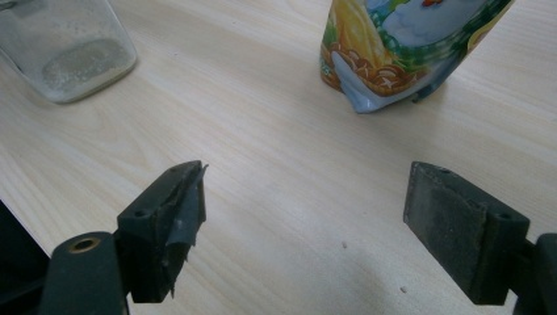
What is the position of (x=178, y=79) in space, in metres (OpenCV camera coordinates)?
(-0.074, -0.058, 0.210)

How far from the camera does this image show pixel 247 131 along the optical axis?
0.18 metres

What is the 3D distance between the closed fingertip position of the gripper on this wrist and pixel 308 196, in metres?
0.04

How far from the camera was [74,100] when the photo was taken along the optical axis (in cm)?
20.4

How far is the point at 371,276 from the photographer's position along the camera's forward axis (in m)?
0.13

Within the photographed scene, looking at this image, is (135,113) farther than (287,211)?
Yes

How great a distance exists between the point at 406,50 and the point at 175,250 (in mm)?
130

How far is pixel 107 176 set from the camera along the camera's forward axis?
0.17 m

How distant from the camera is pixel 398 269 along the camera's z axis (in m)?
0.13

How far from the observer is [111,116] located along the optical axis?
19.4 cm

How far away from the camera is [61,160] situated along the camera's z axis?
0.18 meters

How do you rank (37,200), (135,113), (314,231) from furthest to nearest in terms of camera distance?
(135,113) > (37,200) > (314,231)

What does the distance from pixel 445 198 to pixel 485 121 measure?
0.13m

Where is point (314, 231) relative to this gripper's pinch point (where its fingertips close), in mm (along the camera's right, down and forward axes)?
(9, 30, 27)

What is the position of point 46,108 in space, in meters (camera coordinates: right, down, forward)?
(-0.167, -0.035, 0.204)

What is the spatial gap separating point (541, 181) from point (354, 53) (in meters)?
0.12

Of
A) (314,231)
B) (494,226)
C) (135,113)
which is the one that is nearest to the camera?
(494,226)

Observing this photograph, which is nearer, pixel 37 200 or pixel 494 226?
pixel 494 226

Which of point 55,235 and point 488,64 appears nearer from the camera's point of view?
point 55,235

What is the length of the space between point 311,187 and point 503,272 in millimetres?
95

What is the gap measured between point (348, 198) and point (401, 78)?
68 millimetres

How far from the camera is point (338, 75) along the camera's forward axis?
177 millimetres

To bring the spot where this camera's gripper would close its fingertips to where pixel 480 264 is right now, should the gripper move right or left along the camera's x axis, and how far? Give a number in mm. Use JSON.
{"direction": "right", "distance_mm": 38}

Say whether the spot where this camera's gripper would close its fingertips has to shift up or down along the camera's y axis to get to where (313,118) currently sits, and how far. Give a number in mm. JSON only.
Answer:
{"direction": "up", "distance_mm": 31}

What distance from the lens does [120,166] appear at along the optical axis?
0.17 metres

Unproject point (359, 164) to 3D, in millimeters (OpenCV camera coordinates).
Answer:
(45, 4, 159)

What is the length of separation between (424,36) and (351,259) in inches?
4.19
